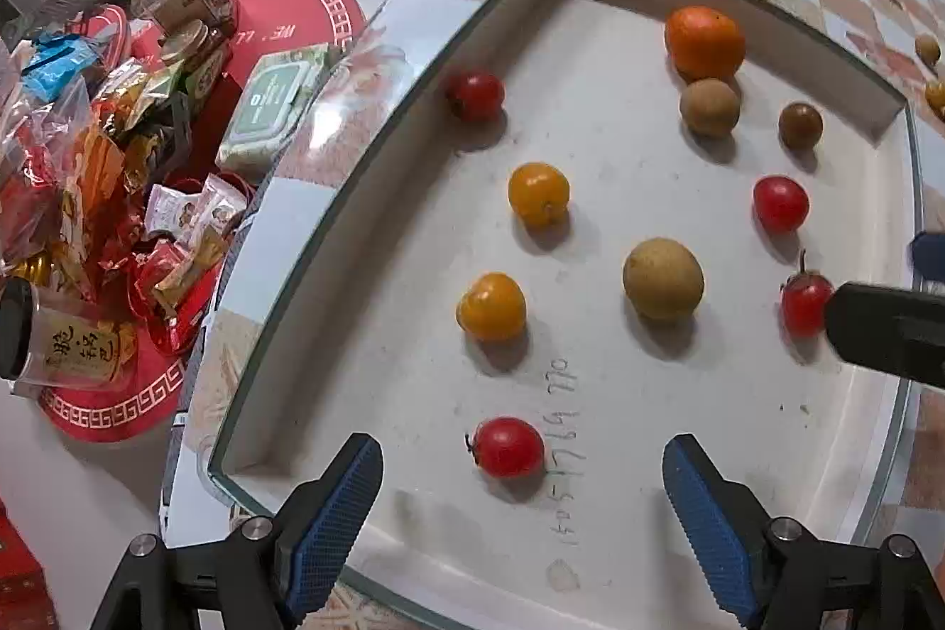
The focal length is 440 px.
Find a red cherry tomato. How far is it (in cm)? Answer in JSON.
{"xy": [507, 446], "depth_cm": 12.5}
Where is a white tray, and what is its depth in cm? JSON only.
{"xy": [659, 406], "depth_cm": 14.3}
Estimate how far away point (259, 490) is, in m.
0.117
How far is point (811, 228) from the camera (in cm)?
15.9
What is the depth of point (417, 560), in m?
0.131
